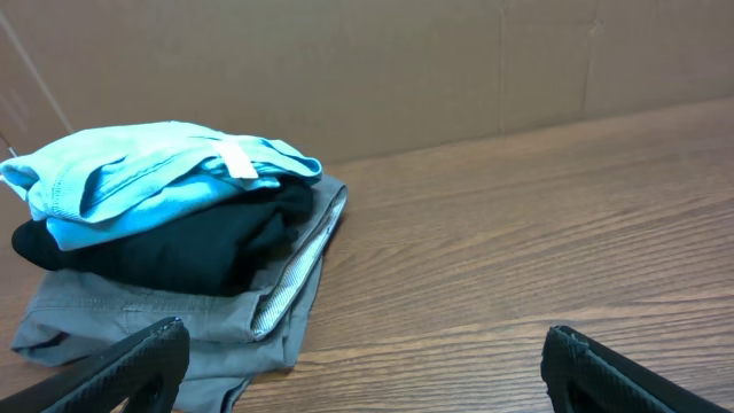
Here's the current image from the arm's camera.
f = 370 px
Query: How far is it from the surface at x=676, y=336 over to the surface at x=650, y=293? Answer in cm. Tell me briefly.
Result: Approximately 4.2 cm.
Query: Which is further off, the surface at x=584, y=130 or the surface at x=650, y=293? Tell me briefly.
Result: Farther: the surface at x=584, y=130
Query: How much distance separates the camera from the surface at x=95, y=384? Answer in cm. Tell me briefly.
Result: Close to 6.4 cm.
